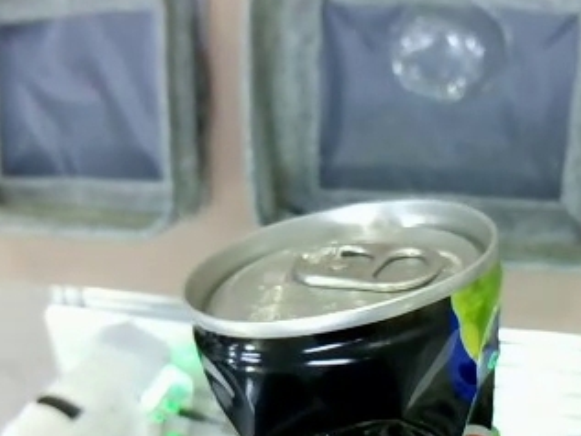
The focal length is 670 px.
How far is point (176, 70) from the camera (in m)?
0.492
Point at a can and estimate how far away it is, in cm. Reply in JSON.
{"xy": [347, 323], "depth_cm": 11.0}
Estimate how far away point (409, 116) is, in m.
0.534
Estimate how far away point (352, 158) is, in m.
0.555
